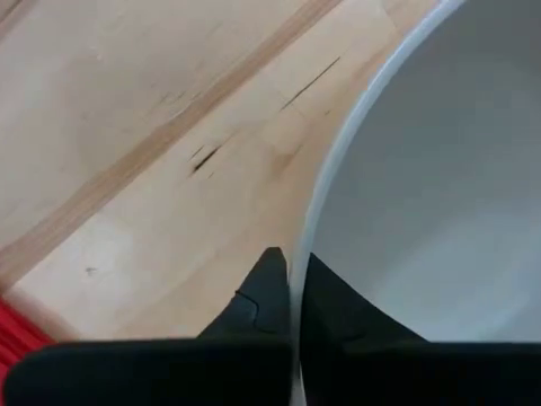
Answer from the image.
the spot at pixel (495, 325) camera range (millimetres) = 159
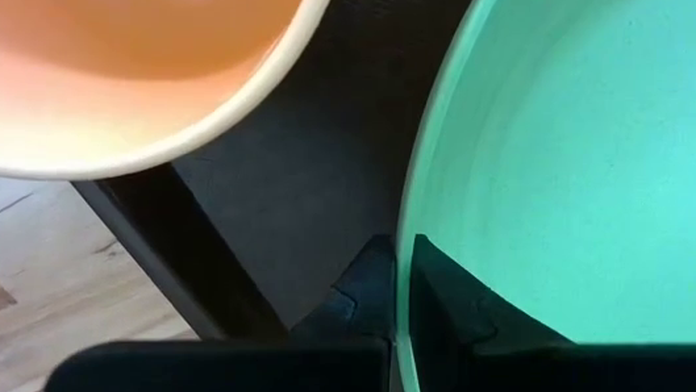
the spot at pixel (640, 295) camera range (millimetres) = 152
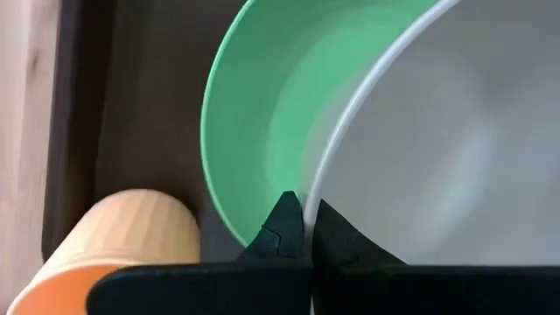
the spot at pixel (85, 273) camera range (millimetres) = 126
